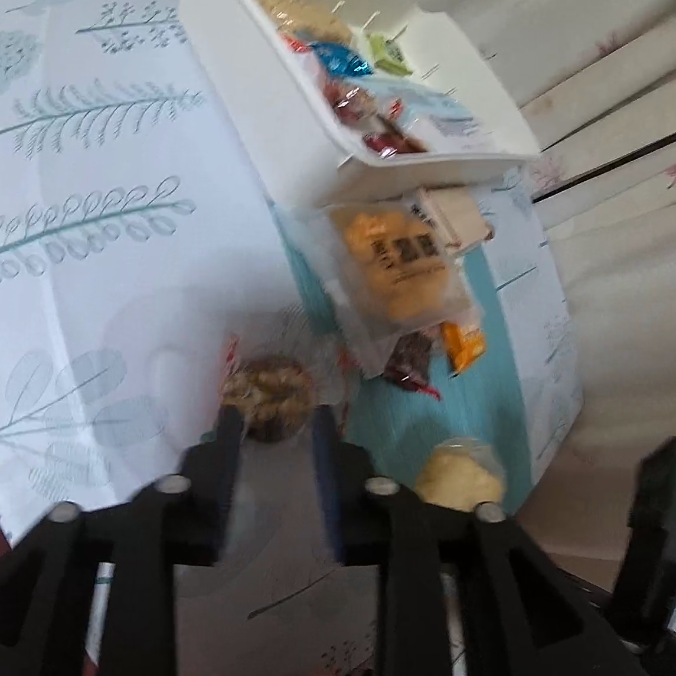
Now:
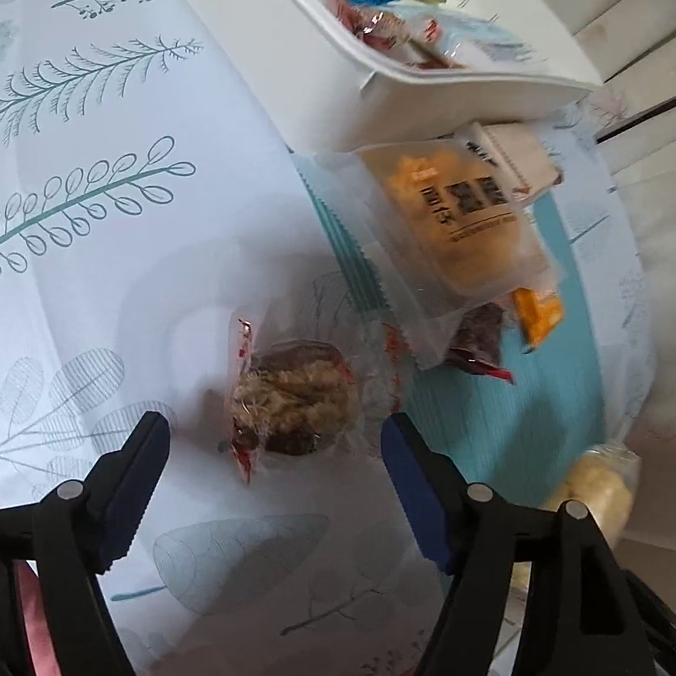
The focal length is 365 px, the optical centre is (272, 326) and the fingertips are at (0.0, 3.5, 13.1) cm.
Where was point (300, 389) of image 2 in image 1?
[275, 387]
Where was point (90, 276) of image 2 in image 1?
[101, 286]
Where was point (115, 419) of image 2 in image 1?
[115, 410]
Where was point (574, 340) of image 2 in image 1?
[496, 370]
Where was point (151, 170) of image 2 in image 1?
[159, 204]
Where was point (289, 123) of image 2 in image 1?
[274, 180]
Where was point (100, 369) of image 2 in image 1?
[104, 367]
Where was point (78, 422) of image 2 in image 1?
[81, 411]
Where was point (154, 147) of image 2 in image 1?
[163, 184]
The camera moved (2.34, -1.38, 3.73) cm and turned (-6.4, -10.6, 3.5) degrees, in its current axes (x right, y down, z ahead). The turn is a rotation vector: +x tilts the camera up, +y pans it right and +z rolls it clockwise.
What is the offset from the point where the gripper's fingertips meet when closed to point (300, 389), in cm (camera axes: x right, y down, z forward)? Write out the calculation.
Match in image 1: (275, 387)
Lens distortion: small
Without the rotation = (275, 387) rotated by (6.4, 10.6, -3.5) degrees = (346, 344)
Parallax in x = 346 - 300 = 46 px
Pixels from centre = 346 - 272 = 74 px
Depth = (focal length * move right - pixels from centre * move ahead) / parallax = (365 * 2.34 - 74 * 3.73) / 46 = (854.1 - 276.02) / 46 = 578.08 / 46 = 12.6 cm
Right of the camera = (x - centre x) * depth / focal length = (300 - 272) * 12.6 / 365 = 1.0 cm
Down from the camera = (y - centre y) * depth / focal length = (389 - 326) * 12.6 / 365 = 2.2 cm
From the fingertips = (right, down, depth) - fingertips = (1.0, 2.2, 12.6) - (0.0, 3.5, 13.1) = (1.0, -1.3, -0.5) cm
Would closing now pinch that exact spot? maybe
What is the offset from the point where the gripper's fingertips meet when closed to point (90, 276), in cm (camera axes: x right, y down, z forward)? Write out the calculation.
Match in image 1: (101, 286)
Lens distortion: noticeable, but triangulation still works here
Without the rotation = (101, 286) rotated by (6.4, 10.6, -3.5) degrees = (172, 256)
Parallax in x = 172 - 90 = 82 px
Pixels from centre = 172 - 272 = -100 px
Depth = (focal length * move right - pixels from centre * move ahead) / parallax = (365 * 2.34 - (-100) * 3.73) / 82 = (854.1 - (-373)) / 82 = 1227.1 / 82 = 15.0 cm
Right of the camera ~ -8.3 cm
Down from the camera ~ -2.3 cm
From the fingertips = (right, down, depth) - fingertips = (-8.3, -2.3, 15.0) - (0.0, 3.5, 13.1) = (-8.3, -5.8, 1.9) cm
Would closing now pinch that exact spot? no
